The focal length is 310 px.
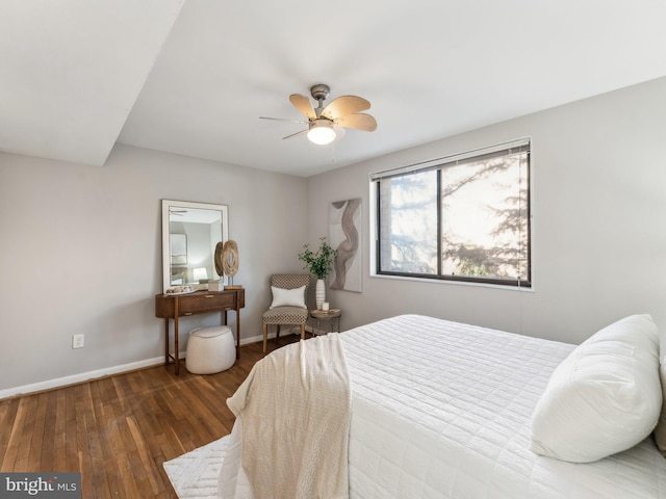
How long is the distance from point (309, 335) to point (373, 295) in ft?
4.33

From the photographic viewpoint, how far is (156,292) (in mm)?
3535

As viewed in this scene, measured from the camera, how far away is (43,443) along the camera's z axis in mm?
2086

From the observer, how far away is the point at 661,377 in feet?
3.37

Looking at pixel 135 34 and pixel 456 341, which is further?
pixel 456 341

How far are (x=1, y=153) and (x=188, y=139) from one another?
1.54m

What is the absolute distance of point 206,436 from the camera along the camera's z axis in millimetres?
2205

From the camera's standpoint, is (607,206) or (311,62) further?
(607,206)

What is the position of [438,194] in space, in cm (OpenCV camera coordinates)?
(113, -58, 334)

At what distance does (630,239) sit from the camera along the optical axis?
7.13ft

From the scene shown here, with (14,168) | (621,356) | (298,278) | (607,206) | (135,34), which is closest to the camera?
(621,356)

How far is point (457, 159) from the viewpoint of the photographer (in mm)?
3098

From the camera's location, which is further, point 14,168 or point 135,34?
point 14,168

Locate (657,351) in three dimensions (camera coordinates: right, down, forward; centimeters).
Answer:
(133, 42, 129)

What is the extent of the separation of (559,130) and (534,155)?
23 centimetres

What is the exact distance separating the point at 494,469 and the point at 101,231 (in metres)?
3.74

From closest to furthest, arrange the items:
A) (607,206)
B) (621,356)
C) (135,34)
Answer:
(621,356) → (135,34) → (607,206)

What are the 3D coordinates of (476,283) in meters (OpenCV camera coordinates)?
(1.36, 0.32, 2.98)

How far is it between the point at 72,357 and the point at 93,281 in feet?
2.47

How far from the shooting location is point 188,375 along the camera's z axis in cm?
323

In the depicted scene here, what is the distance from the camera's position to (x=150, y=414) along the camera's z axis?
97.5 inches

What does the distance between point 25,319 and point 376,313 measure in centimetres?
349

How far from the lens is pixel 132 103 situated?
1898 millimetres
